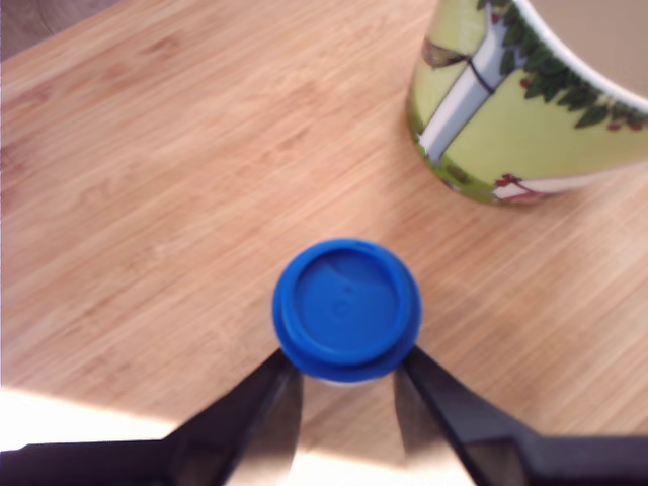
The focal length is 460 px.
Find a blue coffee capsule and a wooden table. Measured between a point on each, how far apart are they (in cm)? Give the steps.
Blue coffee capsule: pixel (346, 309), depth ≈ 9.9 cm
Wooden table: pixel (152, 201), depth ≈ 15.1 cm
Gap across the image ≈ 6.7 cm
Depth gap = 15.1 - 9.9 = 5.2 cm
Distance = √(gap across the image² + depth gap²) = √(6.7² + 5.2²) = 8.5 cm
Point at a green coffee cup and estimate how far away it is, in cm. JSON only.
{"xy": [527, 111], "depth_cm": 10.3}
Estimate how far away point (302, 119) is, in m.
0.162
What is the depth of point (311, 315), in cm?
9.9
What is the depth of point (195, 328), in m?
0.145
